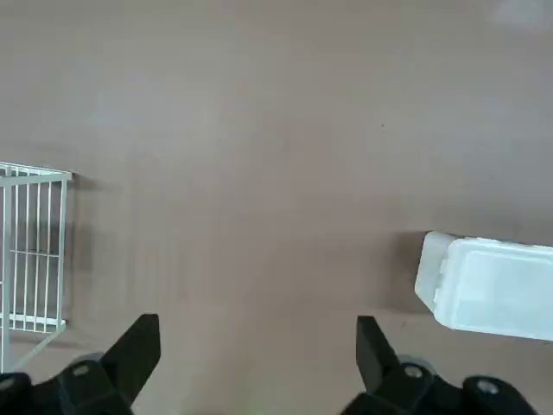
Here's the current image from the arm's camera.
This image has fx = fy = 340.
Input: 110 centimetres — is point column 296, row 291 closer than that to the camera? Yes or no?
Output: yes
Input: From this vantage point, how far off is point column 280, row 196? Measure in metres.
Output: approximately 0.633 metres
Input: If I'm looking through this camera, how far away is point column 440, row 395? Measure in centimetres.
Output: approximately 9.1 centimetres
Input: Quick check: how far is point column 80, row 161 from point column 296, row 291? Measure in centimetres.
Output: approximately 47.8 centimetres
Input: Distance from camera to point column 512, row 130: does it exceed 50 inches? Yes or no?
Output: no
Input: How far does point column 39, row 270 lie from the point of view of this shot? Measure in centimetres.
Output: approximately 64.7 centimetres
